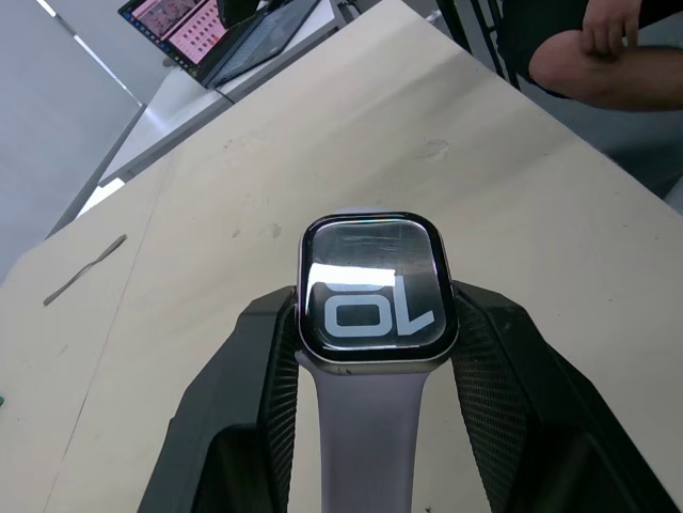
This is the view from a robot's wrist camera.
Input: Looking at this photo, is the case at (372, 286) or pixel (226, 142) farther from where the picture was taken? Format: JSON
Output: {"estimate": "pixel (226, 142)"}
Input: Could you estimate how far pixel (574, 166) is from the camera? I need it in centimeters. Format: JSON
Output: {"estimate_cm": 22.2}
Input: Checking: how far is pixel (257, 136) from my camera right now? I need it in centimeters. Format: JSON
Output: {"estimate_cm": 53.6}
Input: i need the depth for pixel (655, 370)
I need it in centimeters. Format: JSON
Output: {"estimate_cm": 14.2}
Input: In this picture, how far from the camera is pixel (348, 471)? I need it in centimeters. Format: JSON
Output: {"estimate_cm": 9.1}
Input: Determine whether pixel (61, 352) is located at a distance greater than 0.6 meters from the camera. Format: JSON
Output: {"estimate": false}
